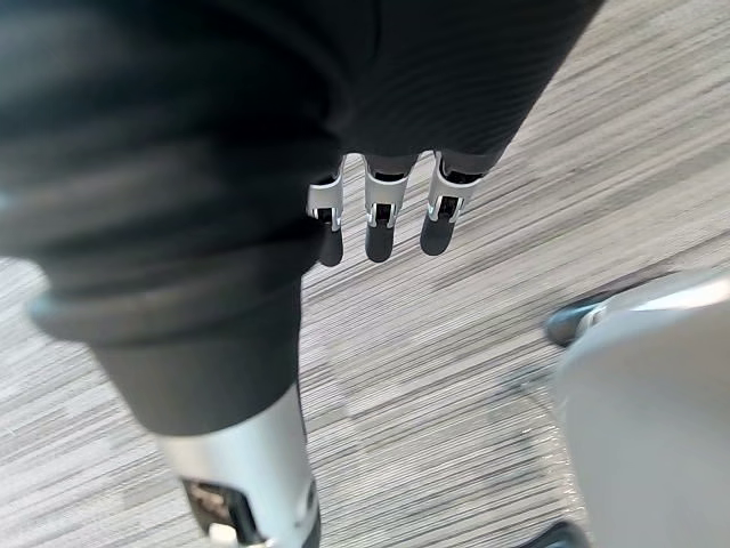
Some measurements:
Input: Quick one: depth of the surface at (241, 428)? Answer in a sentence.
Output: The distance from the camera to the surface at (241, 428) is 65 mm.
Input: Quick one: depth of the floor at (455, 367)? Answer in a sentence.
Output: The distance from the camera to the floor at (455, 367) is 578 mm.
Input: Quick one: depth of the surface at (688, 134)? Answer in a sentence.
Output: The distance from the camera to the surface at (688, 134) is 541 mm.
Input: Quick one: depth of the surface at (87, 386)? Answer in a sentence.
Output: The distance from the camera to the surface at (87, 386) is 742 mm.
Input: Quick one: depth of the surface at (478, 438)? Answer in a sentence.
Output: The distance from the camera to the surface at (478, 438) is 552 mm.
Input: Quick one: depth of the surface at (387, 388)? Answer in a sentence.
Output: The distance from the camera to the surface at (387, 388) is 597 mm.
